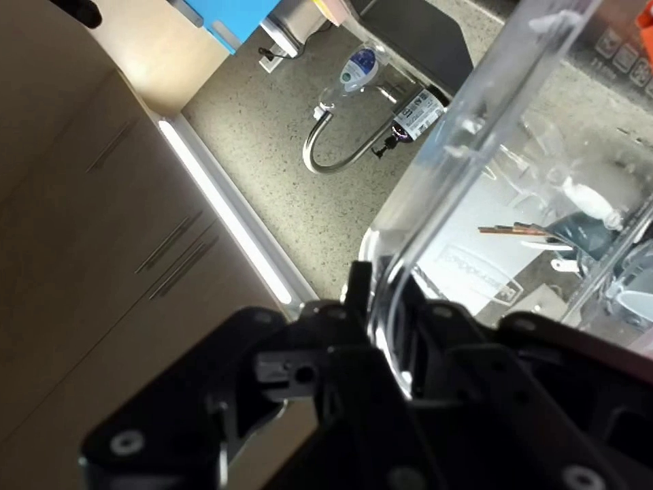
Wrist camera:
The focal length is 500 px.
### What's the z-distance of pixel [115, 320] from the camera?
4.2 ft.

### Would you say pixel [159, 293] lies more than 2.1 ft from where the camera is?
Yes.

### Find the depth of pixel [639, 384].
0.3 ft.

